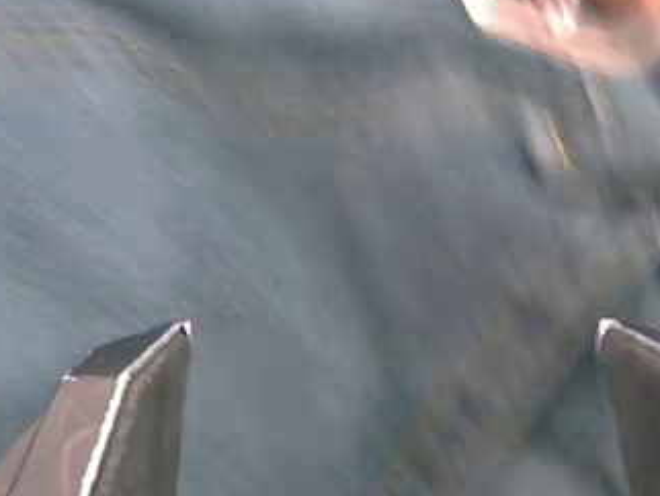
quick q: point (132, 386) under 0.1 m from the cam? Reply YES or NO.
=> YES
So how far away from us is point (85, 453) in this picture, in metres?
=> That's 0.070 m.
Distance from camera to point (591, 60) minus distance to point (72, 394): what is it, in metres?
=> It's 0.061 m farther away.
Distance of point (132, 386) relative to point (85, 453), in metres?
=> That's roughly 0.009 m.
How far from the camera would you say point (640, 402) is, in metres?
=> I'd estimate 0.094 m.
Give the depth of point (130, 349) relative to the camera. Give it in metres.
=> Close to 0.089 m.
